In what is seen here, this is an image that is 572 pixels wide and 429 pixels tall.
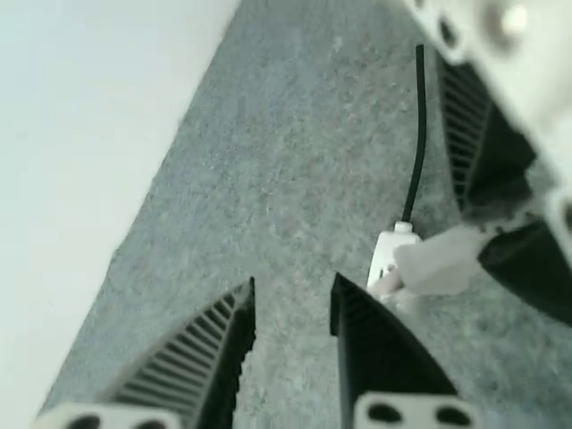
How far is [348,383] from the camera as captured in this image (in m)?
0.08

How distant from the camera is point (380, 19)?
32.4cm

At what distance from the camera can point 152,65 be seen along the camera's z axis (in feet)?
1.44

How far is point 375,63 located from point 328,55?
1.79 inches

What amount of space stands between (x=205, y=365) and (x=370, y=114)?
0.859 feet

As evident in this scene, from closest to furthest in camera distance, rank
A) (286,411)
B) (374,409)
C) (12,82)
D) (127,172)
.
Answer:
1. (374,409)
2. (286,411)
3. (12,82)
4. (127,172)

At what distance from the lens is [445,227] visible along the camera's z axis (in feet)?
0.87

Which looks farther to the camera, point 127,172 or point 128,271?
point 127,172

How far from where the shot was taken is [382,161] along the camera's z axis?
0.30 meters

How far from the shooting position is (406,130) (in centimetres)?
29.2

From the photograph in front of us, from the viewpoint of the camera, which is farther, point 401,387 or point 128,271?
point 128,271

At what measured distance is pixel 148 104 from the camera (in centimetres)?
45.4

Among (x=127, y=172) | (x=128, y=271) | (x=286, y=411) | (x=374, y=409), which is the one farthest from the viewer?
(x=127, y=172)

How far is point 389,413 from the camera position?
2.82 inches

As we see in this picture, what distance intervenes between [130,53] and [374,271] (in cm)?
33.2

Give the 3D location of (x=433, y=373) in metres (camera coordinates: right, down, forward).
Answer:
(0.030, 0.032, 0.082)

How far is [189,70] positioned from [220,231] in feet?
0.68

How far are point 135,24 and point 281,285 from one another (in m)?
0.30

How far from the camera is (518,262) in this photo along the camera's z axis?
103 mm

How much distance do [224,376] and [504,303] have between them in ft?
0.68

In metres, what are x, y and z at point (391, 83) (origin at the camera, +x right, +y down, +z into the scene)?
(0.081, -0.099, 0.306)

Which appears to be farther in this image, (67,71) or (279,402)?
(67,71)

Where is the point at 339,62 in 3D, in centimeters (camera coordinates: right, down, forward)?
(4.6, -12.7, 33.5)
